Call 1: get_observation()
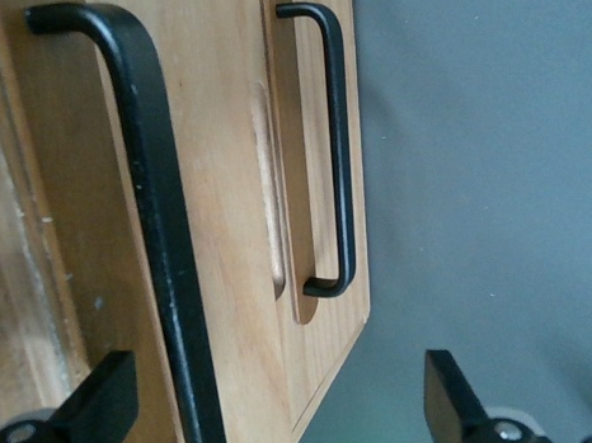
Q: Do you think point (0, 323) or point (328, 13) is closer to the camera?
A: Point (0, 323)
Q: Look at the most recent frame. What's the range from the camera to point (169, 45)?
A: 17.9 centimeters
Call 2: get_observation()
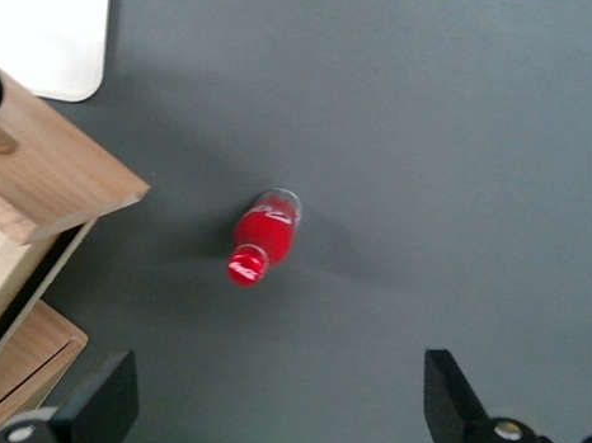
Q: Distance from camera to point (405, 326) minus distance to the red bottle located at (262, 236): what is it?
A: 16.4 centimeters
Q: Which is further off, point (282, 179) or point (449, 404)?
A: Point (282, 179)
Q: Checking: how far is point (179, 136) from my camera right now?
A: 54.5 centimeters
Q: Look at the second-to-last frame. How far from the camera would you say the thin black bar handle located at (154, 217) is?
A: 12.9 centimeters
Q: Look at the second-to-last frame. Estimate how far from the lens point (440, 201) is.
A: 39.2 centimeters
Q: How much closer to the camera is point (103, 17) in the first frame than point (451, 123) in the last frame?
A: 40.3 centimeters
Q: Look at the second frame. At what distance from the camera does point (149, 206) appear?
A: 57.0 centimeters
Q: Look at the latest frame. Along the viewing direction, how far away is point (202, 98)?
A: 53.2 centimeters
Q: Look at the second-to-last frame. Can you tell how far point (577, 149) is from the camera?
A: 33.3 centimeters
